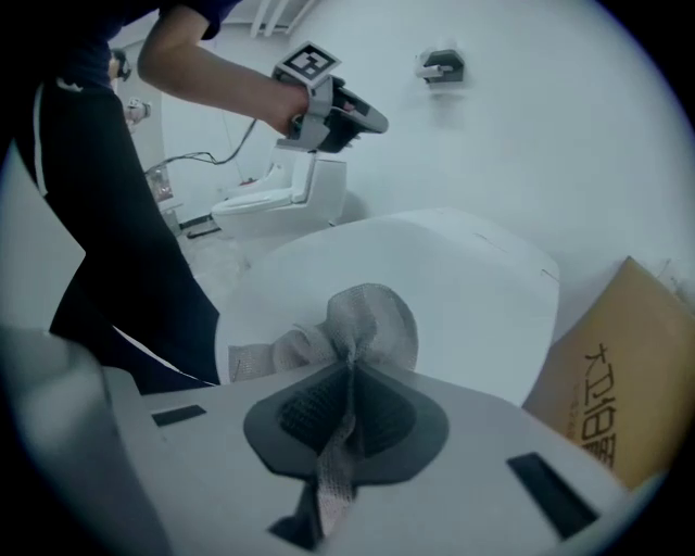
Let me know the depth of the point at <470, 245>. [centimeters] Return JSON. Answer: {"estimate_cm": 29.2}
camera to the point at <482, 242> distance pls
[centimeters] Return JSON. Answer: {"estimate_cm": 30.7}
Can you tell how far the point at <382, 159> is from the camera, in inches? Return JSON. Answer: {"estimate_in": 31.0}
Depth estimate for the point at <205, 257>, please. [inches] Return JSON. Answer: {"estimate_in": 41.1}
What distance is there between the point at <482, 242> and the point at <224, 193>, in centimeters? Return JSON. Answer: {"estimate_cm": 264.7}
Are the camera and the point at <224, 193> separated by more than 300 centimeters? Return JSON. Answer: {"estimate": false}
